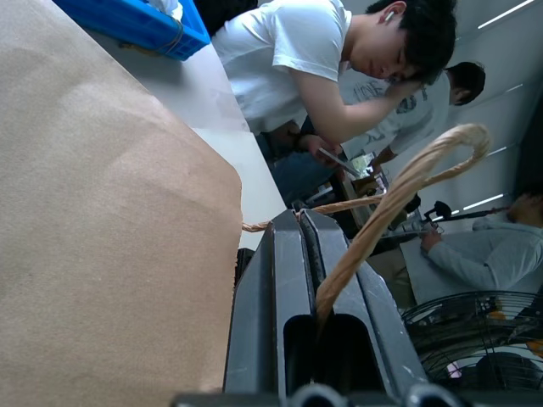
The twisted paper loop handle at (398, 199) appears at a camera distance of 6.2cm.
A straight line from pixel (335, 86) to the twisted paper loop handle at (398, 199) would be 80.3cm long.
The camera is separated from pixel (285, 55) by 77.7cm.
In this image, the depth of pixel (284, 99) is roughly 87.3cm.
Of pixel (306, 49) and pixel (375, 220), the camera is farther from pixel (306, 49).
